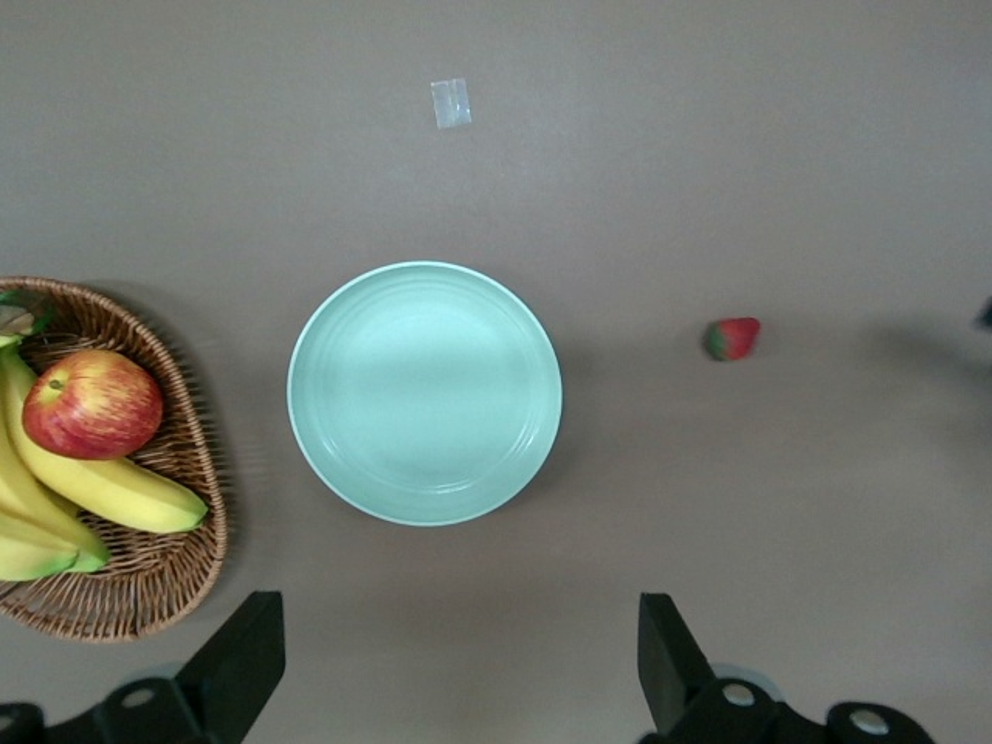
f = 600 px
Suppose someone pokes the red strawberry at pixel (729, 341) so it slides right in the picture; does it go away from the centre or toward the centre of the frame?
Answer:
away from the centre
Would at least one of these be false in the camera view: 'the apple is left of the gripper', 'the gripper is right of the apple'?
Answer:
no
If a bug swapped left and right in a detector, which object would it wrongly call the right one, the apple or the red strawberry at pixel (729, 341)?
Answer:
the apple
